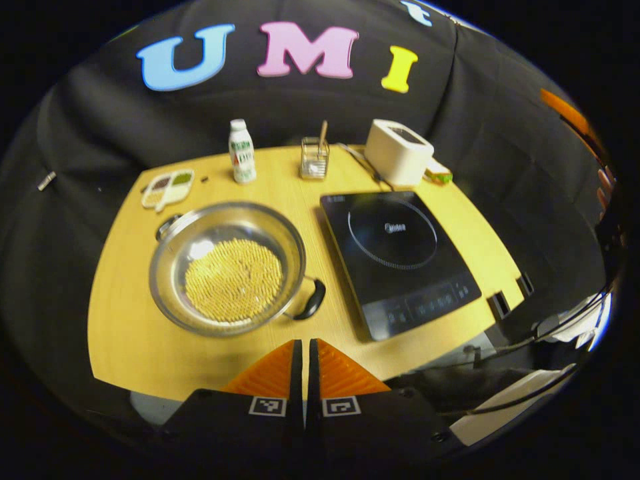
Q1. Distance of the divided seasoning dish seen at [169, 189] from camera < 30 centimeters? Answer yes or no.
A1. no

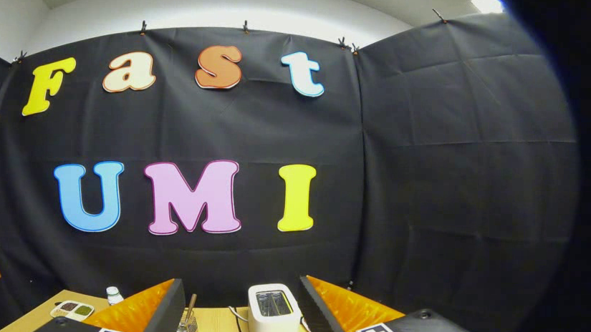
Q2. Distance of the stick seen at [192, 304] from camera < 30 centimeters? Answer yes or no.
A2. no

